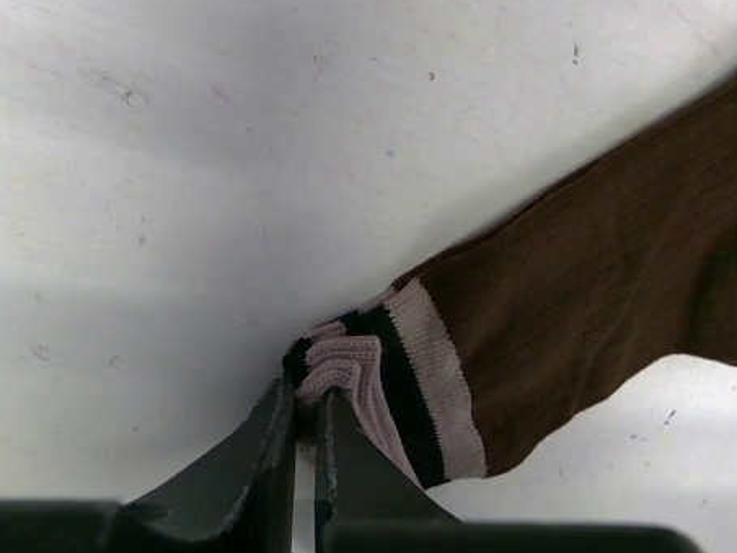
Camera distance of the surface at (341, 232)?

0.141 metres.

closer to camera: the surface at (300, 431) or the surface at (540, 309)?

The surface at (300, 431).

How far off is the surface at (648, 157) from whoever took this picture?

0.163 metres.

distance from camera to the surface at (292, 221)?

0.135 metres.

